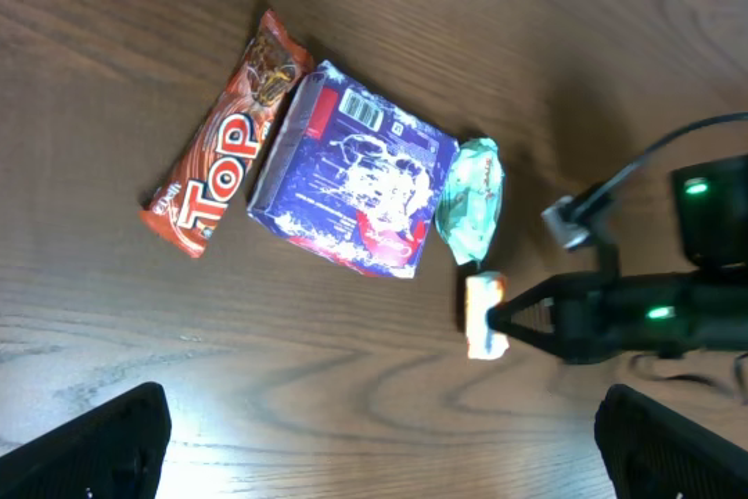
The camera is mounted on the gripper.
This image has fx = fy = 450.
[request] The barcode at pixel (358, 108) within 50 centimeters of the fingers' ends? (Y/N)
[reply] Y
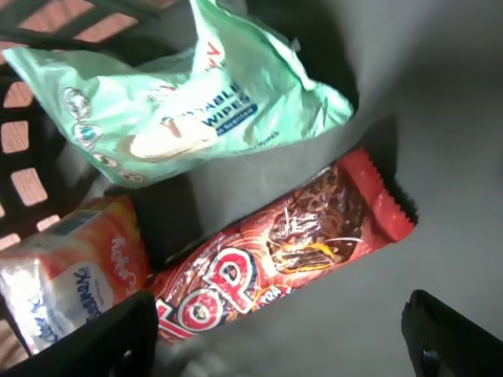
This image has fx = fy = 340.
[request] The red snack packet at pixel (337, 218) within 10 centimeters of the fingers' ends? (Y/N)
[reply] Y
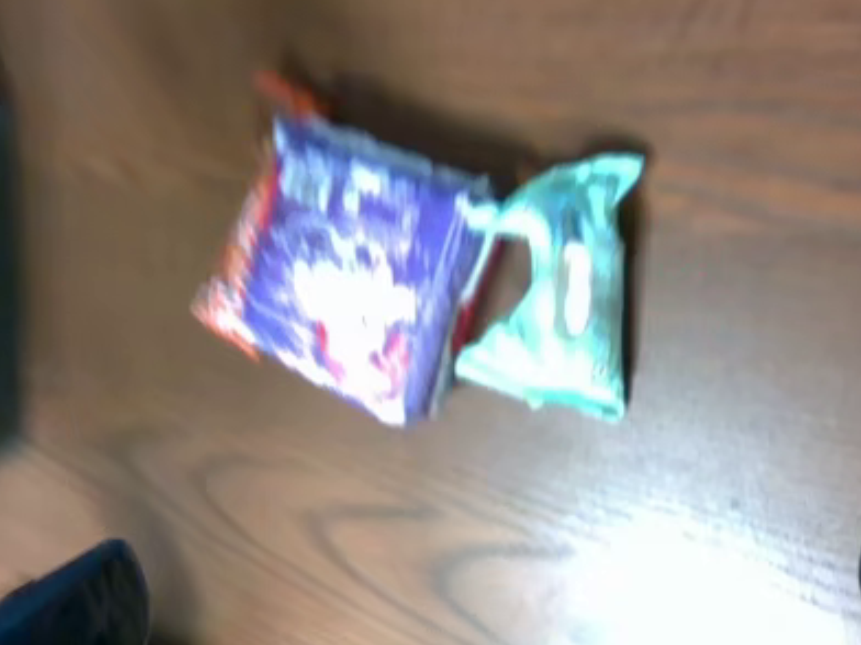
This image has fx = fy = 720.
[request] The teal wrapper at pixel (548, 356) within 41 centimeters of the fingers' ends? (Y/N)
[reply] Y
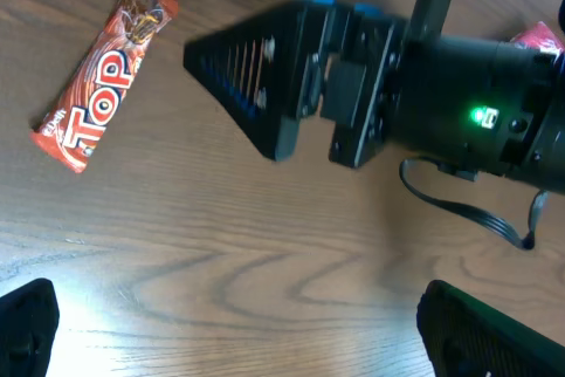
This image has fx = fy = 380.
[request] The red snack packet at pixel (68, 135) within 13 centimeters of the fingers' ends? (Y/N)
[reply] N
